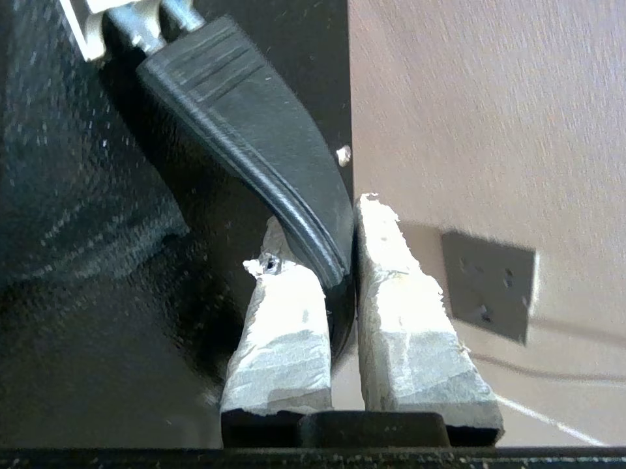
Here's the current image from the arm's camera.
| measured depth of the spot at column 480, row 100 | 309 mm |
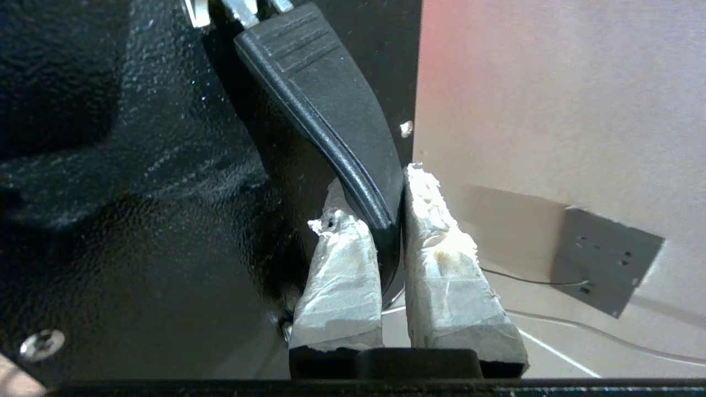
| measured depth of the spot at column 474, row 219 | 530 mm |
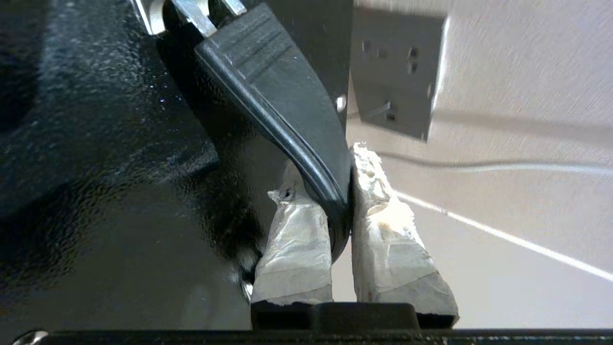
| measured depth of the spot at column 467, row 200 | 479 mm |
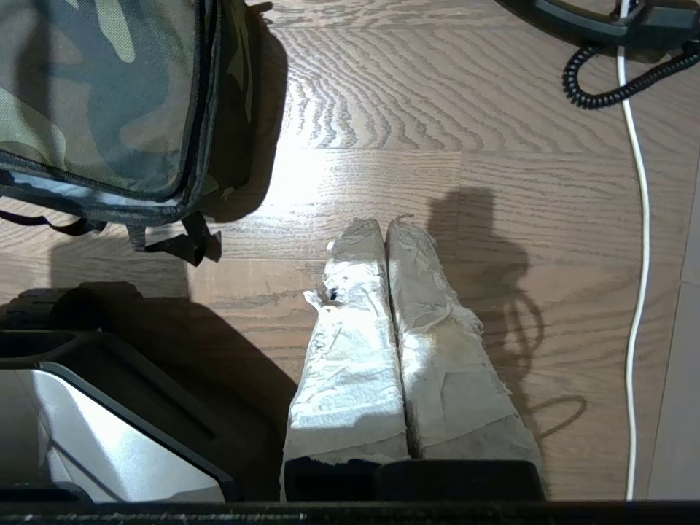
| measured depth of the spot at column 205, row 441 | 384 mm |
